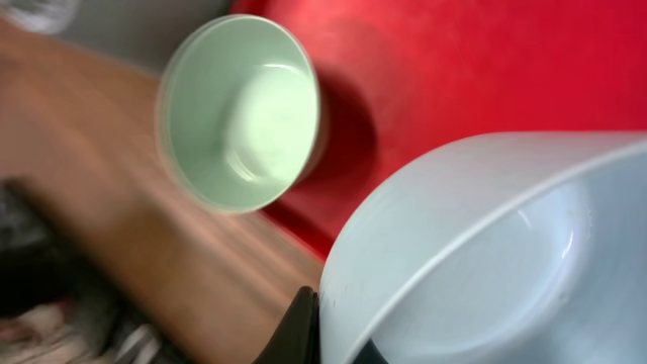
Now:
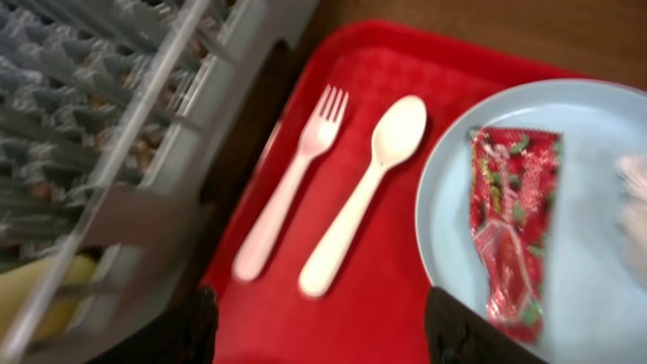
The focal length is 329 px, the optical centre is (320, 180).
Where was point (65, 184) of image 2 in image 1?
out of view
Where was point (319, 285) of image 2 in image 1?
out of view
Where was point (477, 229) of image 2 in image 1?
out of view
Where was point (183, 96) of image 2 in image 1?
out of view
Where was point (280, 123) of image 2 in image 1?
out of view
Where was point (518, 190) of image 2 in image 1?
out of view
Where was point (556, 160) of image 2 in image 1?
out of view
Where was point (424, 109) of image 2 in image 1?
out of view
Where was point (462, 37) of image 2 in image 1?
out of view
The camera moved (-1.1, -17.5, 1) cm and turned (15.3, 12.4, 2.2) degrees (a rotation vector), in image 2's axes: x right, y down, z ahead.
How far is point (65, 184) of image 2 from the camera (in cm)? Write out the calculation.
Match in image 1: out of view, so can't triangulate
Estimated depth ≈ 28.1 cm
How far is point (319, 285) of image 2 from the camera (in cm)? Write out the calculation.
Match in image 1: out of view, so can't triangulate
Estimated depth ≈ 22.6 cm
